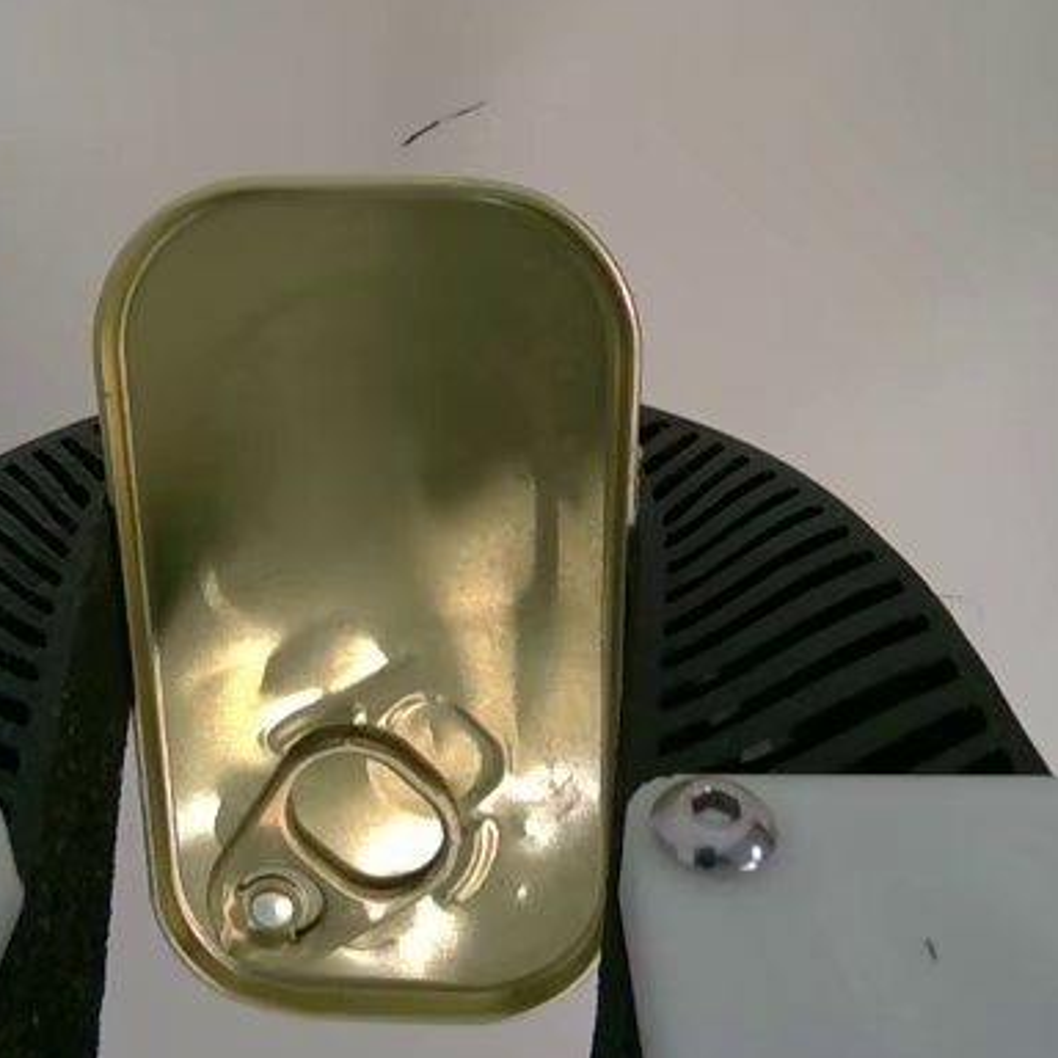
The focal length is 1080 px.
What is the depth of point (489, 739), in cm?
11.2
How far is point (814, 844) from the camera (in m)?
0.065
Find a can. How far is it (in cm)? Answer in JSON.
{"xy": [367, 381], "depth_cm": 10.7}
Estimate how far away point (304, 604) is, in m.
0.111
